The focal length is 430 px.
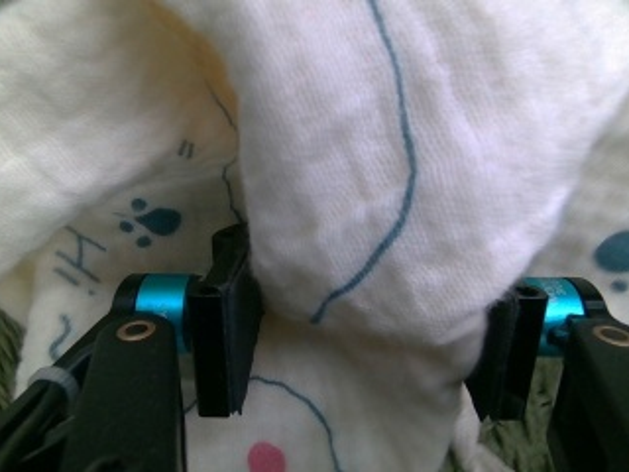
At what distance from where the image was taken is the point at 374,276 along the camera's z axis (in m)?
0.07

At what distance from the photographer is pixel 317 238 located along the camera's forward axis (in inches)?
2.80

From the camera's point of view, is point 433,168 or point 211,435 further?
point 211,435

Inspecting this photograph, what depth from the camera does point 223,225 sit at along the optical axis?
98 millimetres

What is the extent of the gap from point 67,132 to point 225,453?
0.08 meters

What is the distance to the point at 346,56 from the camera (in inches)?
2.51

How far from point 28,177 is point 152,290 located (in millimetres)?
34

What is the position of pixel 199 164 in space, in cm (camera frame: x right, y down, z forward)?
(-2.5, -1.6, 9.2)

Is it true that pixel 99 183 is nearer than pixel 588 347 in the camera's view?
No

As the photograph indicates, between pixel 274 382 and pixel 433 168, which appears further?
pixel 274 382

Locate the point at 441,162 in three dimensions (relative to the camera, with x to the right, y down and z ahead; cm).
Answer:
(2.0, -1.2, 6.7)

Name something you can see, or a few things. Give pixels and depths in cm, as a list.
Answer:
- cloth (360, 197): 6.9 cm

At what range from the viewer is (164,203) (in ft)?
0.31

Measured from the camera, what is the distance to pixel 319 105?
2.57 inches

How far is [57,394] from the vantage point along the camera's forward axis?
0.199 ft

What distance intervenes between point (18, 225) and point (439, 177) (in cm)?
8.3

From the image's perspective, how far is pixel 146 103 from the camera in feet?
0.29

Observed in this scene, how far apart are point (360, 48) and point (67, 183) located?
0.206ft
